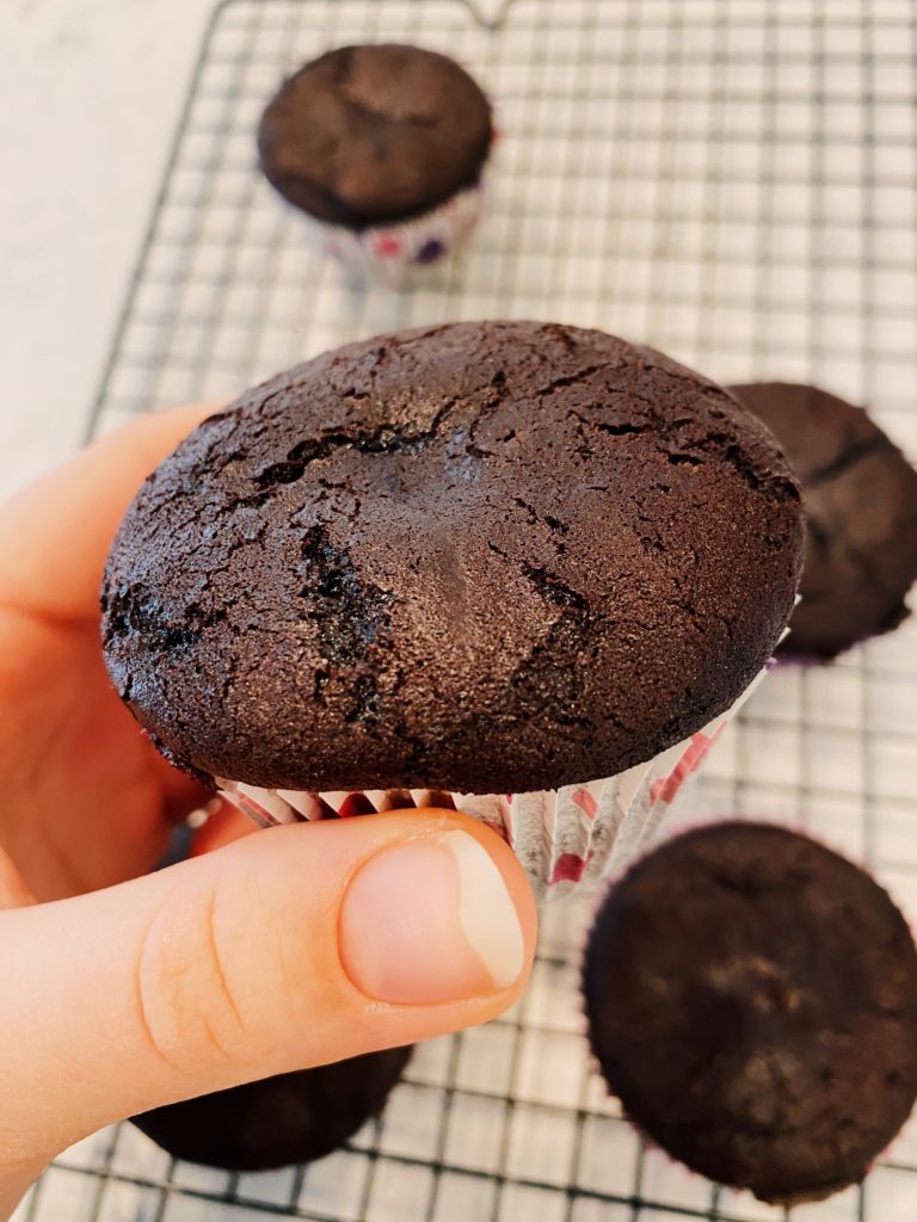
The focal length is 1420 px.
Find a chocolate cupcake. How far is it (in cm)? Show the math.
Position in the image: (460, 581)
Edges: (108, 625), (798, 543)
Size in the image = √((798 - 108)² + (625 - 543)²) = 695 px
Actual size ≈ 7.6 cm
Distance from the camera = focal length × actual size / size in the image = 1420 × 7.6 / 695 = 15.5 cm
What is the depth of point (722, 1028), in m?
0.206
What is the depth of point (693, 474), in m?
0.157
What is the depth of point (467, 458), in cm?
15.9
